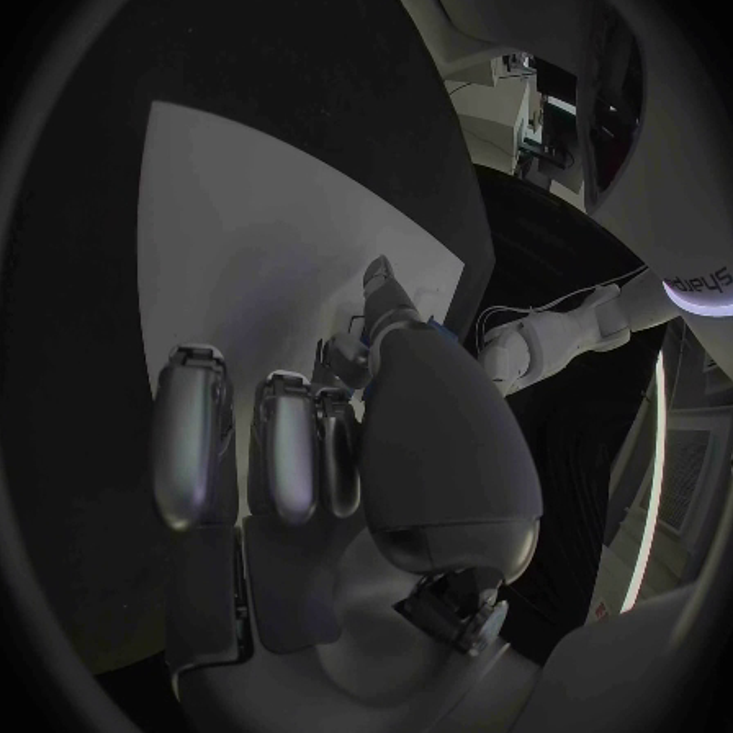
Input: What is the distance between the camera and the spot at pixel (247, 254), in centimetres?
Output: 8.4 centimetres.
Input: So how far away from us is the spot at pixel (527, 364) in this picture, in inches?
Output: 15.2 inches.
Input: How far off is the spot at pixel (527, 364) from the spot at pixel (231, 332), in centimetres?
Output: 49.5 centimetres.
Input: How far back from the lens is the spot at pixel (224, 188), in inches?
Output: 2.5 inches.
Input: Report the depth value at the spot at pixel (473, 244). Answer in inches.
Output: 13.8 inches.
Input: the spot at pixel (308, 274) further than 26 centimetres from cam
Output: No.
